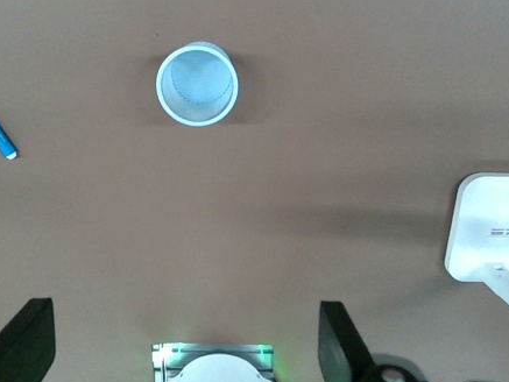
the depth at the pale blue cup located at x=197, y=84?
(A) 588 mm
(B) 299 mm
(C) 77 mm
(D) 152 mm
A
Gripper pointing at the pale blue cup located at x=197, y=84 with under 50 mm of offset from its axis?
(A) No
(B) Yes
A
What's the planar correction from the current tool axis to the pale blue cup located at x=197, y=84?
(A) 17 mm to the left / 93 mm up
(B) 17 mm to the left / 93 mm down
A
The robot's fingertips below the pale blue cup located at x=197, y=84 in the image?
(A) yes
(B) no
A
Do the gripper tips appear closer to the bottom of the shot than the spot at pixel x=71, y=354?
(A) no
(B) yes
A
